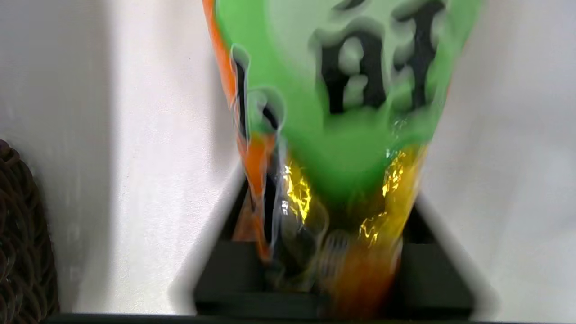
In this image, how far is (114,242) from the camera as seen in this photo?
0.234 metres

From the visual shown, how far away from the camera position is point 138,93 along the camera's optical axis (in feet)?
0.681

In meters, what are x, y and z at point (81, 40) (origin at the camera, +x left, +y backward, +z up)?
(0.143, -0.200, 0.084)

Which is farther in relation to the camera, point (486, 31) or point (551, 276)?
point (551, 276)

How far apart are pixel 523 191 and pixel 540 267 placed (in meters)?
0.069

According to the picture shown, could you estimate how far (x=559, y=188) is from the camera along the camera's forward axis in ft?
0.730

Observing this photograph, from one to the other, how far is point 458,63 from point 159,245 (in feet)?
0.871

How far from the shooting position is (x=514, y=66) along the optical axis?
20.4cm

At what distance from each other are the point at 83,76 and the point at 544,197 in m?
0.356

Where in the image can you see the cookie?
(342, 112)

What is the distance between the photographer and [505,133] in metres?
0.214

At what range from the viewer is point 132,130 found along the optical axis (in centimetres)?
21.3

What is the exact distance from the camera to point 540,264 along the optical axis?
237mm

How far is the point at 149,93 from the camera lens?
0.208 metres

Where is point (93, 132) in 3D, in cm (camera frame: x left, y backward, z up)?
(14.4, -21.3, 2.2)

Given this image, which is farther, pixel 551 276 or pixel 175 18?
pixel 551 276

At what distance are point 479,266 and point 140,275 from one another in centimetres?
28.0
